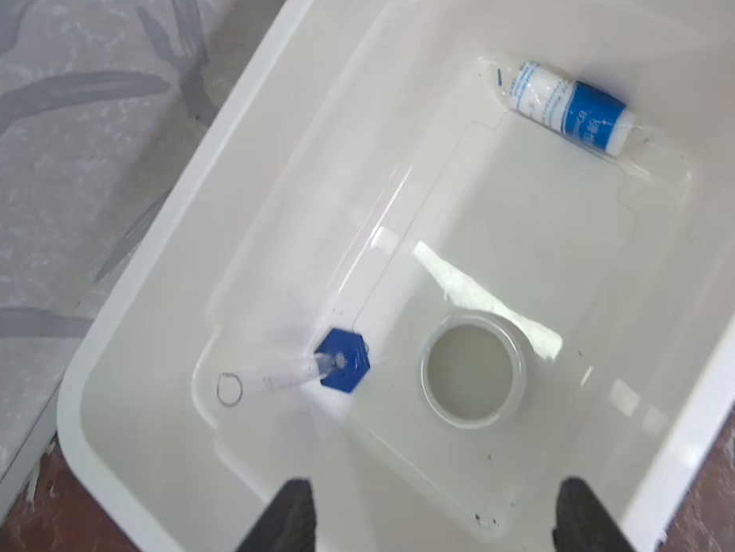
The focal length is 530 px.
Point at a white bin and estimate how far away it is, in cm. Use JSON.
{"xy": [256, 192], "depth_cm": 27.9}
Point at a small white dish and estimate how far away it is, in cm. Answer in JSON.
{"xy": [474, 370], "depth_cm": 34.2}
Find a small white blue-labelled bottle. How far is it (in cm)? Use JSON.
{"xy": [573, 116], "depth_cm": 35.5}
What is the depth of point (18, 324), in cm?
41.5
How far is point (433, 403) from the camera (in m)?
0.333
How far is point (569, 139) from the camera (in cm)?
38.1
